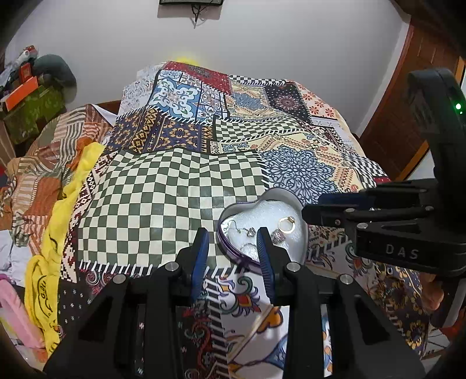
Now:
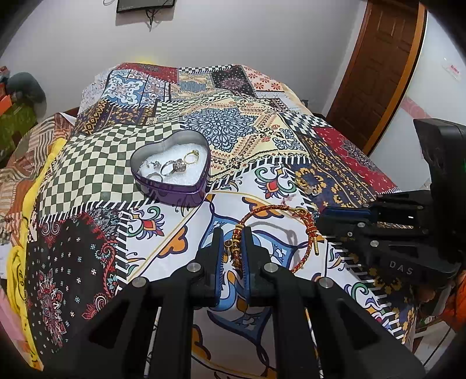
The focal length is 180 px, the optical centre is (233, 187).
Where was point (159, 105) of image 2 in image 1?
[218, 124]
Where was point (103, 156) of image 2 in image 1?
[170, 201]
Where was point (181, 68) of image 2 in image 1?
[232, 76]
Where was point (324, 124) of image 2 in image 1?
[381, 172]
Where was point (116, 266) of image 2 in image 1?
[214, 345]
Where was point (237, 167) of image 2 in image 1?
[326, 237]
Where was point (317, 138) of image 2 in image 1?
hidden
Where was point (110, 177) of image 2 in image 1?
[185, 234]
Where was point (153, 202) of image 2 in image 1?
[243, 271]
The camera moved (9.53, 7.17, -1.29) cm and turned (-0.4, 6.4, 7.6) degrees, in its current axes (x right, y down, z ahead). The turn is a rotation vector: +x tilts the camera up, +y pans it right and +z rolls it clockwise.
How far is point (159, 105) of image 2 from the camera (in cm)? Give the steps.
In image 1: (218, 124)
Lens distortion: too large to triangulate
Depth ≈ 40.9 cm
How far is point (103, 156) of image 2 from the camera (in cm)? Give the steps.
In image 1: (170, 201)
Lens distortion: too large to triangulate
Depth ≈ 20.9 cm
